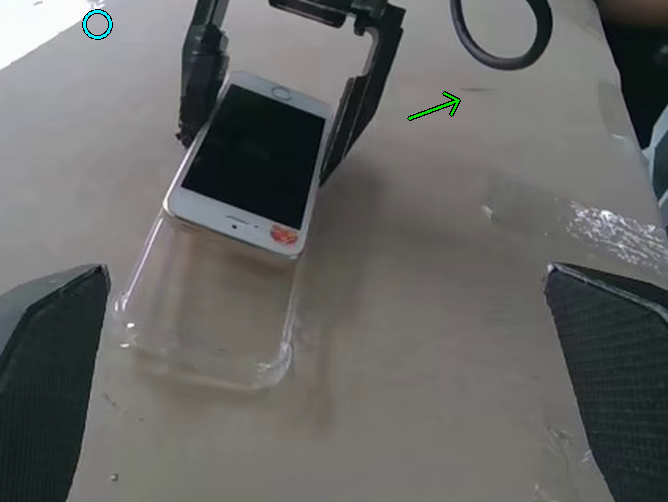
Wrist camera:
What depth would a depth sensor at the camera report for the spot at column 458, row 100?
The camera is separated from the spot at column 458, row 100 by 40.2 cm.

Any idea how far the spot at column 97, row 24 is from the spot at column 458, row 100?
The vector from the spot at column 97, row 24 to the spot at column 458, row 100 has a length of 22.9 cm.

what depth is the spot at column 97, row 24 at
The distance between the lens and the spot at column 97, row 24 is 36.1 cm.

